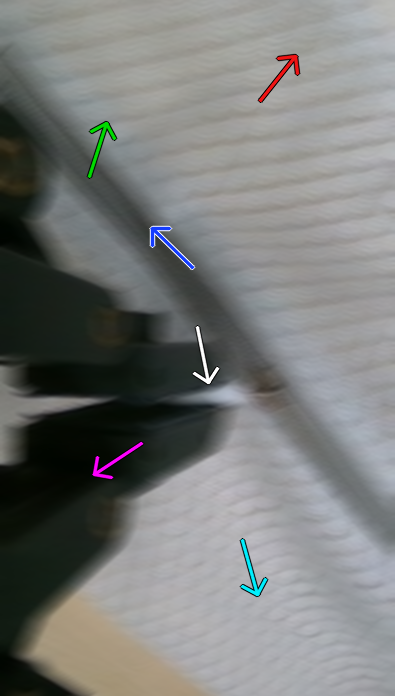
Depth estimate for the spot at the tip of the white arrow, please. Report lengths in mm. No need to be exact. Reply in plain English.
Approximately 106 mm.

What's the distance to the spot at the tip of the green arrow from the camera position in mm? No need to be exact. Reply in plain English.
118 mm from the camera.

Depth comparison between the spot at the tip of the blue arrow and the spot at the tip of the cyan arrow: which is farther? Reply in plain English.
The spot at the tip of the cyan arrow is more distant.

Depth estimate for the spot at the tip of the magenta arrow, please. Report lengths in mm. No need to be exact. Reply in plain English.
73 mm or so.

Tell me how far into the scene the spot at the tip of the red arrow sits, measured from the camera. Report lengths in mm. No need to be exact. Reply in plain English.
Estimated at 127 mm.

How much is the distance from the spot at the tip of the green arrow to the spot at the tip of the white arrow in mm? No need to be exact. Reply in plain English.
I'd say 68 mm.

